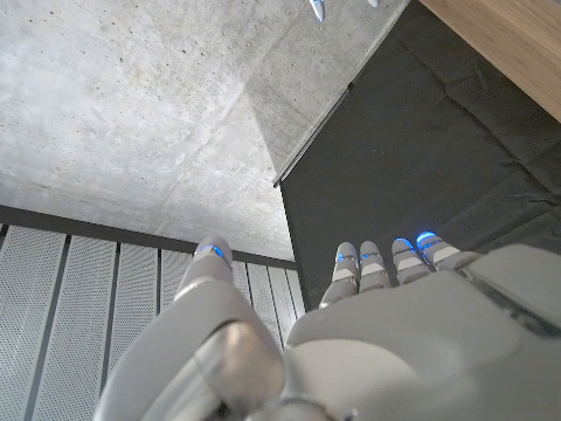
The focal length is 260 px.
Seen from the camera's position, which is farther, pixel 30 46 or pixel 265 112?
pixel 265 112

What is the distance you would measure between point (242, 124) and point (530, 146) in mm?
943

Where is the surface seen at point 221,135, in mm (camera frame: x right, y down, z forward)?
(-247, -293, 1145)

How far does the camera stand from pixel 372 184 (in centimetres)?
86.9

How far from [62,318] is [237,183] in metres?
0.88

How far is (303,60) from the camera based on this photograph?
3.220 feet

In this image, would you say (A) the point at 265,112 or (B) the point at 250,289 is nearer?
(A) the point at 265,112

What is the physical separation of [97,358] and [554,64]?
5.078 feet

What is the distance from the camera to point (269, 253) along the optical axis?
6.403 feet

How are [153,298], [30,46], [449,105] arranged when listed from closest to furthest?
[449,105], [30,46], [153,298]

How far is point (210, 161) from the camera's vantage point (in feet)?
4.05

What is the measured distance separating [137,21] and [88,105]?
328mm

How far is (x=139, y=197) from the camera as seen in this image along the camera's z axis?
1303mm

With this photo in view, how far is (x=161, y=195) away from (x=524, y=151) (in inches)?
53.85

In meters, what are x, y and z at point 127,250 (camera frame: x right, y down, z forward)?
(-0.787, 0.196, 1.412)

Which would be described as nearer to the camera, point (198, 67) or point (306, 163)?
point (198, 67)

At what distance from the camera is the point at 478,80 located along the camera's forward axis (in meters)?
0.64

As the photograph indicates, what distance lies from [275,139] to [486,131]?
32.07 inches

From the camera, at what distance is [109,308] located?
1.22m

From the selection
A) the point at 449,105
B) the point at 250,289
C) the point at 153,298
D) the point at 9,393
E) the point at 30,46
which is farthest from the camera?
the point at 250,289

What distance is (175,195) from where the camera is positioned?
134.4cm

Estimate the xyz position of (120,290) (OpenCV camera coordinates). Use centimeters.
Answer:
(-75.6, 35.4, 129.0)

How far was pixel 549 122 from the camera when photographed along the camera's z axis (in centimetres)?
50.8
